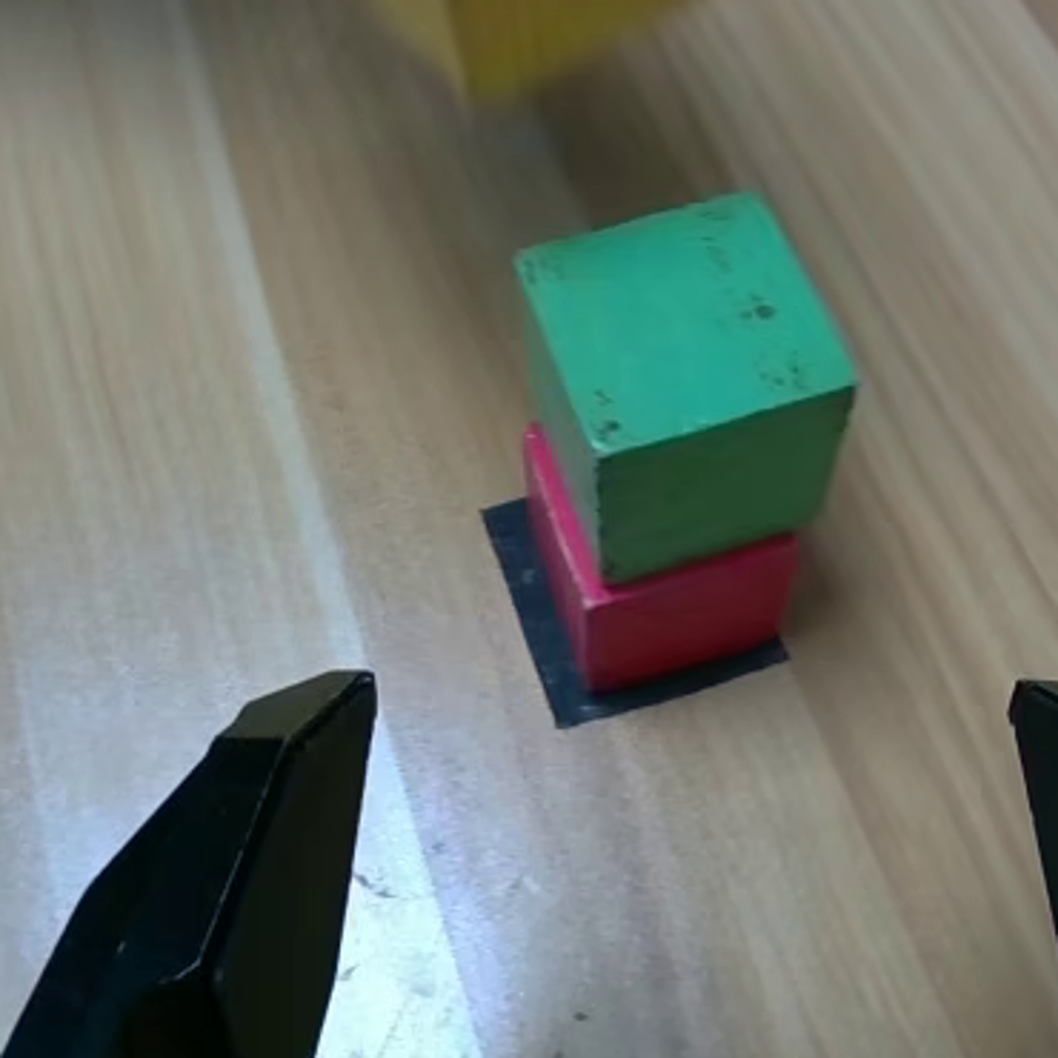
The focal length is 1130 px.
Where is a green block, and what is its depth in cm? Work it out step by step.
Position in the image: (693, 376)
Edge pixels: (643, 219), (743, 542)
Span in pixels = √((743 − 643)² + (542 − 219)²) = 338 px
Real span ≈ 5.4 cm
Depth = focal length × real span ÷ span in pixels = 1130 × 5.4 ÷ 338 = 18.1 cm
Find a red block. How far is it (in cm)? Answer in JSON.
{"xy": [707, 610], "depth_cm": 20.6}
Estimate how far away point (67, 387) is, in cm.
25.7
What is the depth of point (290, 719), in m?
0.107
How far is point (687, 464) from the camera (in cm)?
16.8
